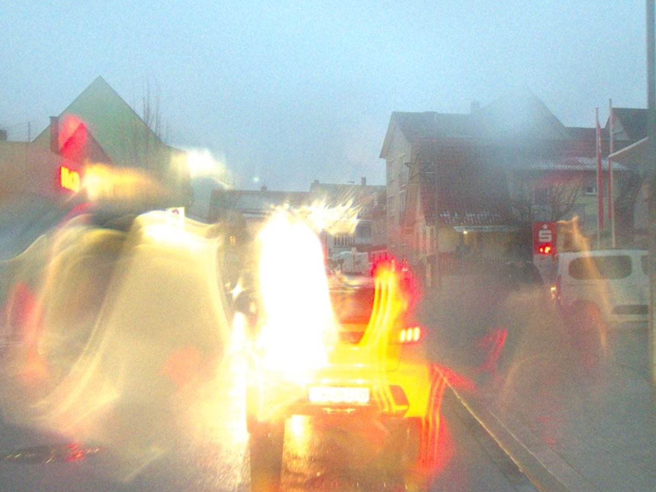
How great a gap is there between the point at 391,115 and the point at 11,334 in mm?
57303

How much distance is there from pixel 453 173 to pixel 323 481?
1930 inches

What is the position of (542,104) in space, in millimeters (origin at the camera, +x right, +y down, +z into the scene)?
(15246, -9564, 65045)

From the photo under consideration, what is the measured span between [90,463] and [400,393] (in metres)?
2.54

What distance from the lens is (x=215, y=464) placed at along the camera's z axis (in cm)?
716

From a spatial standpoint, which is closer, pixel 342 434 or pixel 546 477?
pixel 546 477

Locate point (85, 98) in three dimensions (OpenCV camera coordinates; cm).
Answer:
(-1609, -933, 6151)

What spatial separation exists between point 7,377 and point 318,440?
7.84 m

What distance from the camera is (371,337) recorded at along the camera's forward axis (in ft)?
25.1

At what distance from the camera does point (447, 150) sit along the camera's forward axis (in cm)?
5655

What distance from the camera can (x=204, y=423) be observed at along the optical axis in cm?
916

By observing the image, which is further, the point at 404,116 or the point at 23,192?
the point at 404,116

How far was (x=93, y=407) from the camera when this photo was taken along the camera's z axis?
10.3 metres

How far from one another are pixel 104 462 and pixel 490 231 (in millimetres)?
47632

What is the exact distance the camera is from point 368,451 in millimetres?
7520

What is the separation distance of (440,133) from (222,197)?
2496cm

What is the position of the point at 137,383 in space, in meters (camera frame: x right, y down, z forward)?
(-2.54, 1.75, 12.27)

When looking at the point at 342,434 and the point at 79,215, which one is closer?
the point at 342,434

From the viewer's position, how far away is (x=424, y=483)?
724 centimetres

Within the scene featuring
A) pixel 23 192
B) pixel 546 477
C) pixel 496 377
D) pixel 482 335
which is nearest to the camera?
pixel 546 477

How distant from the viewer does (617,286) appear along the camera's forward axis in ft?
66.3

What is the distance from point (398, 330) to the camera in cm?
773

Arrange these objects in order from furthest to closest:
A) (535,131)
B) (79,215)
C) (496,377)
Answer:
(535,131) > (79,215) > (496,377)
